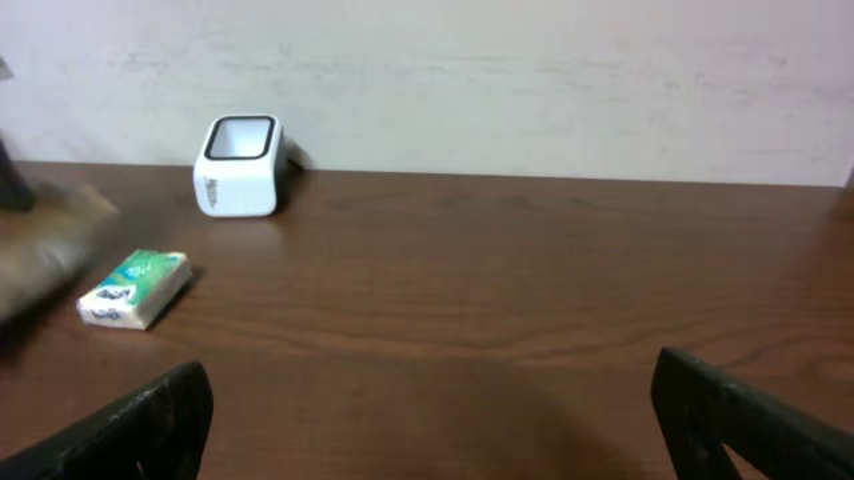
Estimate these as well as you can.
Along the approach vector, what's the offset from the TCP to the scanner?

38.7 centimeters

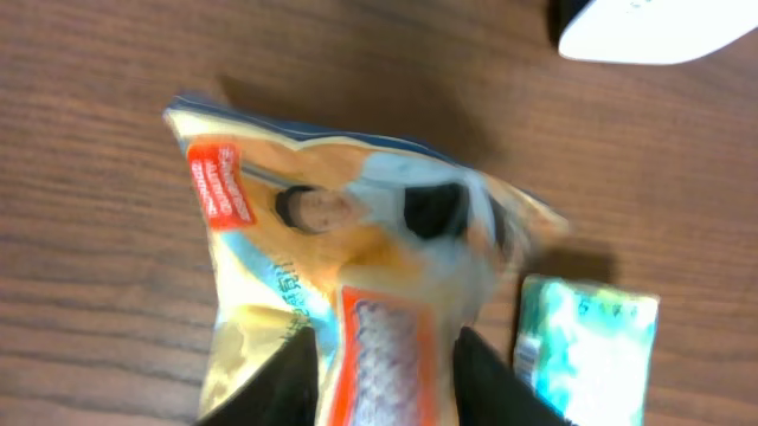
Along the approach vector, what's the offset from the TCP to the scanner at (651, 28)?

10.2 centimeters

